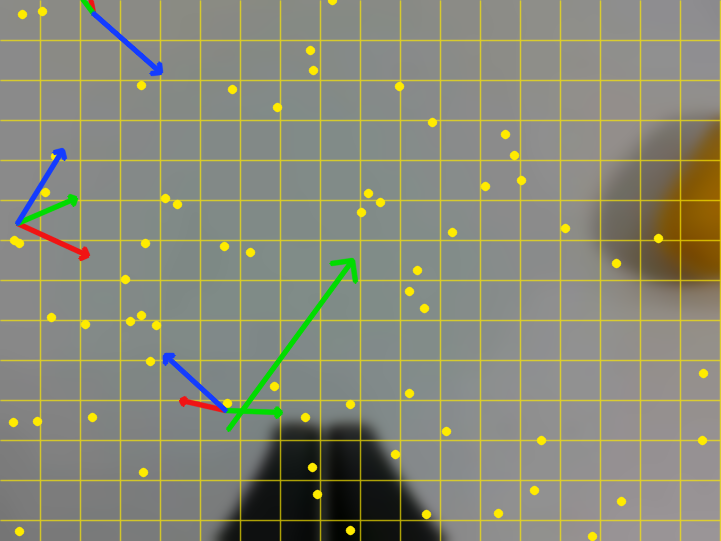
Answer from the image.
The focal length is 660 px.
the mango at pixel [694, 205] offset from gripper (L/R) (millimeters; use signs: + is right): 199
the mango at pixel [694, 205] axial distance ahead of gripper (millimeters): 219
